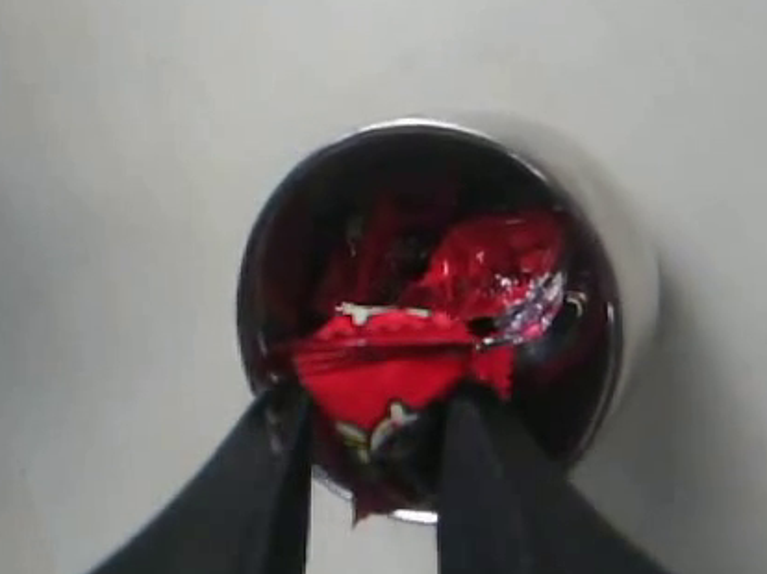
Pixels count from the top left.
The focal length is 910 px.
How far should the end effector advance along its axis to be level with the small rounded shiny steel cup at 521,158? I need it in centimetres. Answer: about 3.5 centimetres
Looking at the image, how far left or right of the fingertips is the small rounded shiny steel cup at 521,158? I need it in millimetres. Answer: right: 22 millimetres
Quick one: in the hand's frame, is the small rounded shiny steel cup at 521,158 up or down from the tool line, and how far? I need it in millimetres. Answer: up: 28 millimetres
